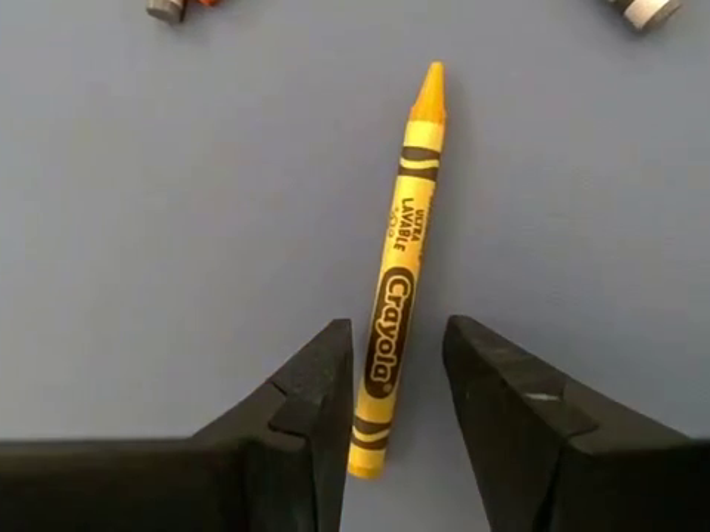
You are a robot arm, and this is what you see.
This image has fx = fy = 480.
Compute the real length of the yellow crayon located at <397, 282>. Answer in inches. 3.6
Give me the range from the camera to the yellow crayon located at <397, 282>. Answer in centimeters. 10.3
